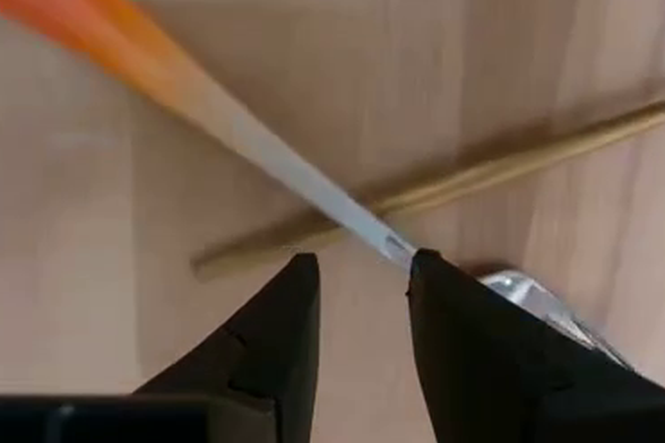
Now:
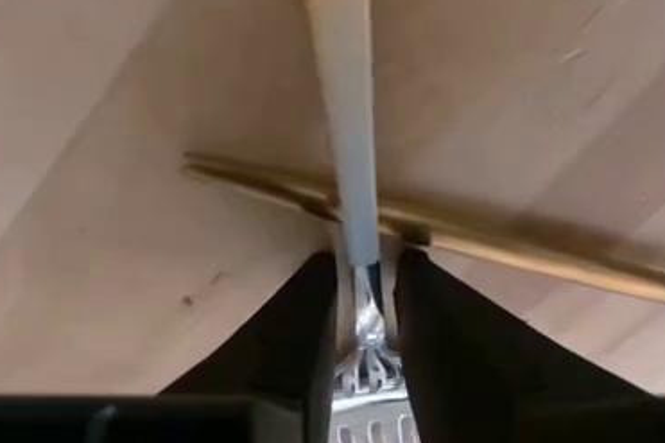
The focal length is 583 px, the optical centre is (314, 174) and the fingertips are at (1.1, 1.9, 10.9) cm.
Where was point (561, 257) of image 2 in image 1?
[517, 157]
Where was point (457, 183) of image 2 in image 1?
[400, 159]
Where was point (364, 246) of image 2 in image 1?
[371, 230]
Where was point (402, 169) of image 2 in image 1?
[355, 174]
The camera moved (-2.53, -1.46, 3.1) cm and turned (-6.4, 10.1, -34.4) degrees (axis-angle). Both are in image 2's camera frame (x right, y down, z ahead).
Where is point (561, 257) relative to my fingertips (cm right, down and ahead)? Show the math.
Match in image 1: (517, 157)
Lens distortion: small
Without the rotation = (517, 157) rotated by (6.4, -10.1, 34.4) degrees = (407, 181)
Parallax in x = 407 - 561 = -154 px
Pixels from centre = 407 - 314 = 93 px
Depth = (focal length · move right - pixels from centre · move ahead) / parallax = (583 · (-2.53) - 93 · 3.1) / (-154) = (-1474.99 - 288.3) / (-154) = -1763.29 / (-154) = 11.4 cm
Right of the camera = (x - centre x) · depth / focal length = (561 - 314) · 11.4 / 583 = 4.8 cm
Down from the camera = (y - centre y) · depth / focal length = (257 - 174) · 11.4 / 583 = 1.6 cm
Offset = (right, down, depth) - fingertips = (4.8, 1.6, 11.4) - (1.1, 1.9, 10.9) = (3.7, -0.3, 0.5) cm
Between the fingers? maybe
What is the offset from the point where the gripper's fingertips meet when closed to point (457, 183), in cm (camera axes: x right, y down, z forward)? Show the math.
Match in image 1: (400, 159)
Lens distortion: small
Without the rotation = (400, 159) rotated by (6.4, -10.1, 34.4) degrees = (315, 119)
Parallax in x = 315 - 457 = -142 px
Pixels from centre = 315 - 314 = 1 px
Depth = (focal length · move right - pixels from centre · move ahead) / parallax = (583 · (-2.53) - 1 · 3.1) / (-142) = (-1474.99 - 3.1) / (-142) = -1478.09 / (-142) = 10.4 cm
Right of the camera = (x - centre x) · depth / focal length = (457 - 314) · 10.4 / 583 = 2.6 cm
Down from the camera = (y - centre y) · depth / focal length = (183 - 174) · 10.4 / 583 = 0.2 cm
Offset = (right, down, depth) - fingertips = (2.6, 0.2, 10.4) - (1.1, 1.9, 10.9) = (1.5, -1.7, -0.5) cm
Between the fingers? maybe
